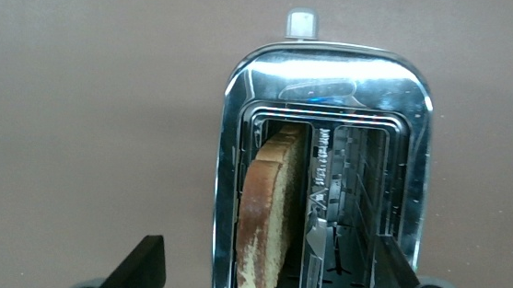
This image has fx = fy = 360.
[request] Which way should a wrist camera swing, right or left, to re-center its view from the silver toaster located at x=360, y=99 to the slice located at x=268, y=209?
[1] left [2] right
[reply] [1] left
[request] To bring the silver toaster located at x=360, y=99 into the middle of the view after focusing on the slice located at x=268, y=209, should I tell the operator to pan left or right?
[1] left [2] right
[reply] [2] right
